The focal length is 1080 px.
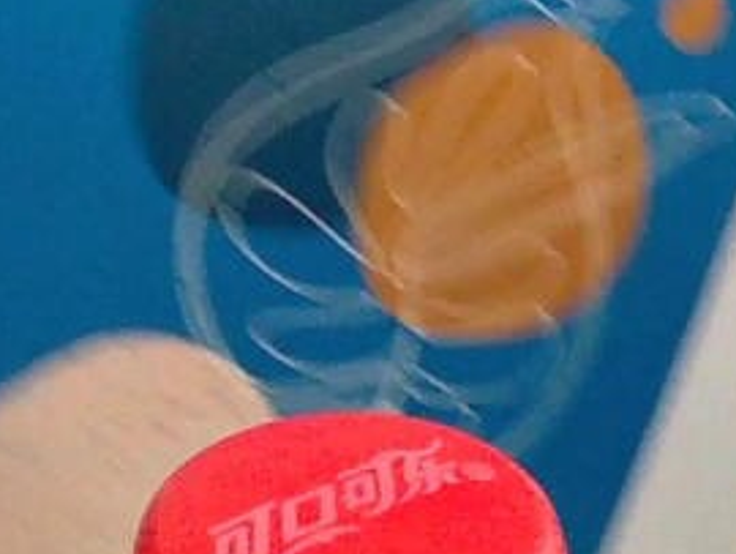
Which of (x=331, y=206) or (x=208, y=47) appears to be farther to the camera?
(x=331, y=206)

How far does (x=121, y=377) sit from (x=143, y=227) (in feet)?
0.235

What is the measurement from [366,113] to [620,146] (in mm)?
142

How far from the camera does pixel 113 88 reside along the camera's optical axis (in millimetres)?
445

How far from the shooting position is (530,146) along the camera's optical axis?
53.3 centimetres

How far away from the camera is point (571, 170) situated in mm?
547

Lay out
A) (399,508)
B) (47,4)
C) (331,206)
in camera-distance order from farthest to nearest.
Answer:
(331,206) → (47,4) → (399,508)

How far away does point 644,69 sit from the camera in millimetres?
545

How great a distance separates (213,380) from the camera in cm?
50.6

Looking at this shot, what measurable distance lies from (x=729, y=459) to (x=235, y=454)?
633mm

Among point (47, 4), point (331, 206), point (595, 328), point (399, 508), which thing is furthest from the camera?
point (595, 328)

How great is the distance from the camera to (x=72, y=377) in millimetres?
478

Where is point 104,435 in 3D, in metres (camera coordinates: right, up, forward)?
(-0.123, -0.074, 0.493)

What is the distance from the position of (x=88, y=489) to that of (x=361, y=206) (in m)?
0.186

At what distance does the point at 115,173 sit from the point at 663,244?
29.7cm

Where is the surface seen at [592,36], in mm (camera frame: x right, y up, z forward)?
(107, 114, 526)

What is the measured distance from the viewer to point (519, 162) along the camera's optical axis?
1.749 feet

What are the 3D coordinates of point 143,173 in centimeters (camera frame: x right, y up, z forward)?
(-9.6, 4.4, 46.1)

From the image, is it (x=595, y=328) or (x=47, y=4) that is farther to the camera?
(x=595, y=328)

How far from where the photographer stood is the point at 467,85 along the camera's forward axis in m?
0.509

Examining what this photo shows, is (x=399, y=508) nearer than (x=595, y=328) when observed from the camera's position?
Yes

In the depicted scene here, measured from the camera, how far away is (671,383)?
24.48 inches

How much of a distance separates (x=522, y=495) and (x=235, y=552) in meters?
0.022
